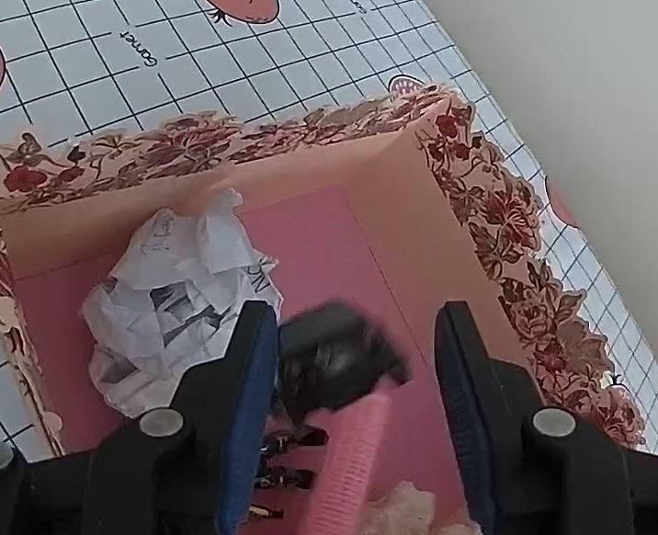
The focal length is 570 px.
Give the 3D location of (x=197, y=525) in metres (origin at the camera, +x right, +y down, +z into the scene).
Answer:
(-0.018, 0.036, 0.071)

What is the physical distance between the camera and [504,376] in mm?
92

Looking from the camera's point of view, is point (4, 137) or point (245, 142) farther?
point (4, 137)

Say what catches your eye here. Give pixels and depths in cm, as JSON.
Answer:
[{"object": "floral box", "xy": [447, 130], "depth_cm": 28.8}]

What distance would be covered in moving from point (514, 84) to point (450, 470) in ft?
1.306

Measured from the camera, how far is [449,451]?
33.7 cm

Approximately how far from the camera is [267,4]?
15.29 inches

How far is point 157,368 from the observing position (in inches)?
8.72

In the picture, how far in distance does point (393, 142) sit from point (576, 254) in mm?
273

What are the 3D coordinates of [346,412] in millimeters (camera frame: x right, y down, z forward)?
(8, 71, 272)

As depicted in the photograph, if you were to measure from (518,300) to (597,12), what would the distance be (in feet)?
1.106

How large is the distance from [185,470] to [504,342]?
25.8cm

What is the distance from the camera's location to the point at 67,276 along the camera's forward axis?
0.252 meters

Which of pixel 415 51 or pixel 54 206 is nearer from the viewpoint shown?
pixel 54 206

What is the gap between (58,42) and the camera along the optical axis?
285 mm

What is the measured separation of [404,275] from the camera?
34.3 centimetres

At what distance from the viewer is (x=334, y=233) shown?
1.136ft

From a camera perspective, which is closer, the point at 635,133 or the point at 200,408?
the point at 200,408
